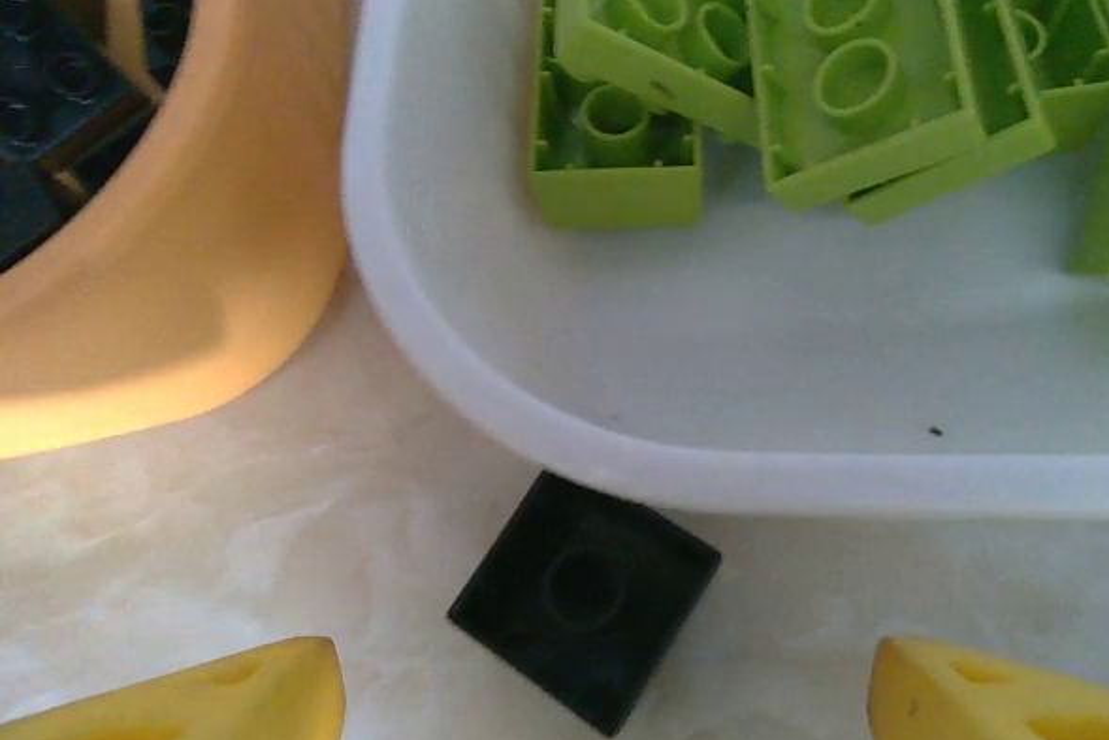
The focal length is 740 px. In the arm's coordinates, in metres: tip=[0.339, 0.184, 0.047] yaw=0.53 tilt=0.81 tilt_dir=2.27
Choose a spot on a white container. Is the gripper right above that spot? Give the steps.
White container: at (759, 360)
Where the gripper would land: (625, 674)
Gap right in the picture ≈ 0.024 m
Gap up in the picture ≈ 0.057 m
Picture right, in the arm's axes = (cos(yaw), sin(yaw)) = (cos(0.53), sin(0.53)) = (0.863, 0.506)
Picture up, in the arm's axes = (-sin(yaw), cos(yaw)) = (-0.506, 0.863)
Move = gap right · picture right + gap up · picture up = 0.024 · (0.863, 0.506) + 0.057 · (-0.506, 0.863) = (-0.008, 0.061) m
Target = tip + move = (0.339, 0.184) + (-0.008, 0.061) = (0.331, 0.245) m
Length of the move = √((-0.008)² + 0.061²) = 0.062 m
Lined up (within 0.02 m)? 0.062 ≥ 0.02, so no
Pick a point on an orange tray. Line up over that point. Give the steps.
Orange tray: at (185, 283)
Where the gripper would land: (625, 674)
Gap right in the picture ≈ -0.063 m
Gap up in the picture ≈ 0.055 m
Picture right, in the arm's axes = (cos(yaw), sin(yaw)) = (cos(0.53), sin(0.53)) = (0.863, 0.506)
Picture up, in the arm's axes = (-sin(yaw), cos(yaw)) = (-0.506, 0.863)
Move = gap right · picture right + gap up · picture up = -0.063 · (0.863, 0.506) + 0.055 · (-0.506, 0.863) = (-0.082, 0.016) m
Target = tip + move = (0.339, 0.184) + (-0.082, 0.016) = (0.257, 0.200) m
Length of the move = √((-0.082)² + 0.016²) = 0.084 m
Already lined up (within 0.02 m)? 0.084 ≥ 0.02, so no
